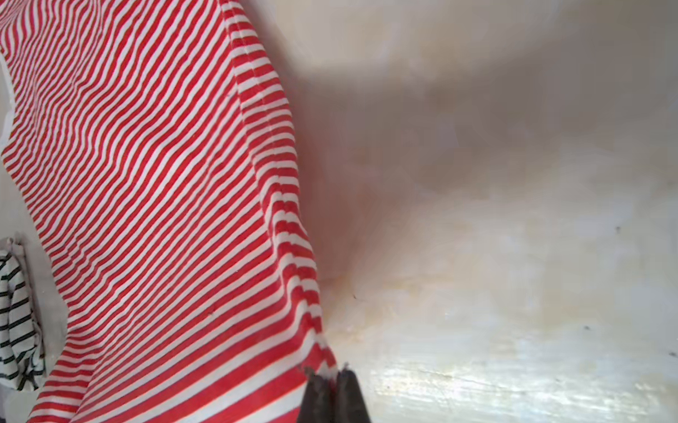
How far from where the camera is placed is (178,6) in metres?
0.23

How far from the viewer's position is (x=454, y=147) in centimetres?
16.1

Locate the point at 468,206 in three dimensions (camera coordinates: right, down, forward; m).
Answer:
(0.055, -0.003, 0.162)

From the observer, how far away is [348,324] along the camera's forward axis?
206 millimetres

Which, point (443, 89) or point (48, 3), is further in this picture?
point (48, 3)

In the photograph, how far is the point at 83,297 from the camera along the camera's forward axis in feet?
1.16

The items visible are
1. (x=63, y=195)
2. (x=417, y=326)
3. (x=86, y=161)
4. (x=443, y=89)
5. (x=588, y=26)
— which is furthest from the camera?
(x=63, y=195)

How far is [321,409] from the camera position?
82 millimetres

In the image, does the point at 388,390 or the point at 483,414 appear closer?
the point at 483,414

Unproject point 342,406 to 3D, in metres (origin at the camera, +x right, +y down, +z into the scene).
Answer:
(0.001, 0.038, 0.082)

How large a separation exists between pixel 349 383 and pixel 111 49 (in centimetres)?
30.3

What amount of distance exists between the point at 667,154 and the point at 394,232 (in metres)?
0.10

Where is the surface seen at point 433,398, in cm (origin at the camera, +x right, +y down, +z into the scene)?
(4.4, 8.2, 18.5)

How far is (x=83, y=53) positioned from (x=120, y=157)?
99mm

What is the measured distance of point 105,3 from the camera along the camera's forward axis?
0.915ft

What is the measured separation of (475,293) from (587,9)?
0.11m

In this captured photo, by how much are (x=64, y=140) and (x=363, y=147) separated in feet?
1.01

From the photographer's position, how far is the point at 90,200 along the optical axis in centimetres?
32.1

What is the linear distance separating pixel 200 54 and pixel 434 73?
0.15 metres

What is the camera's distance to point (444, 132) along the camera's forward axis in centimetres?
16.2

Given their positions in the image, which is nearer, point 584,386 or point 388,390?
point 584,386

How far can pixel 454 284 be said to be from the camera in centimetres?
17.0

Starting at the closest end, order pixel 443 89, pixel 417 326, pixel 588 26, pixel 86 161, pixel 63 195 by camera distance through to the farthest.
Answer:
1. pixel 588 26
2. pixel 443 89
3. pixel 417 326
4. pixel 86 161
5. pixel 63 195
